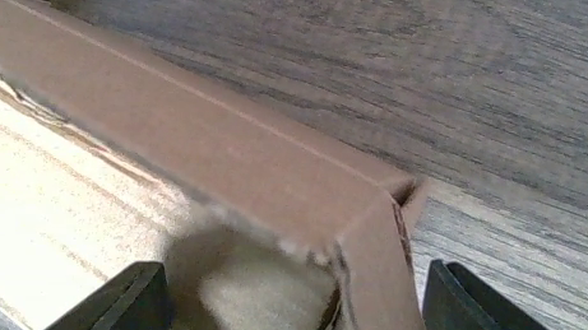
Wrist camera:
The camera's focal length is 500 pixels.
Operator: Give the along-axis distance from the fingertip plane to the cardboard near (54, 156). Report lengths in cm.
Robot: 1.6 centimeters
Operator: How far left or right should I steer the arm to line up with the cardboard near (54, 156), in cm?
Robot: left 5.0 centimeters
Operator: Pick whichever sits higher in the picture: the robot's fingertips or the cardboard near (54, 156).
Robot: the cardboard near (54, 156)
